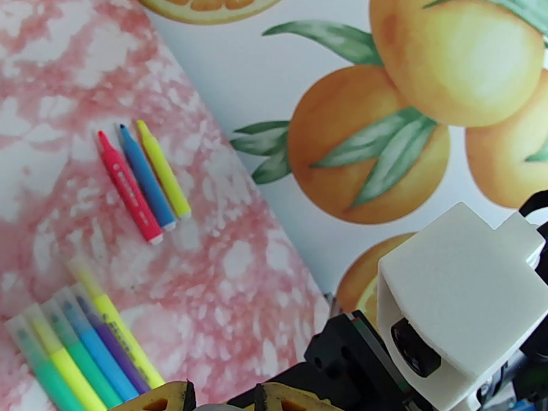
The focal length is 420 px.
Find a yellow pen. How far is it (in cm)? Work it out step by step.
Location: (151, 147)
Opposite edges: (138, 120), (186, 217)
Size in pixels = √((186 - 138)² + (217 - 120)²) = 108 px
True size ≈ 12.1 cm
Depth = focal length · true size / size in pixels = 420 · 12.1 / 108 = 47.1 cm
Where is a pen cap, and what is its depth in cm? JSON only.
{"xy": [24, 339], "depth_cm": 23.0}
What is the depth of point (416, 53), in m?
0.544
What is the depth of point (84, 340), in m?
0.266
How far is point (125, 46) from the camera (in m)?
0.513
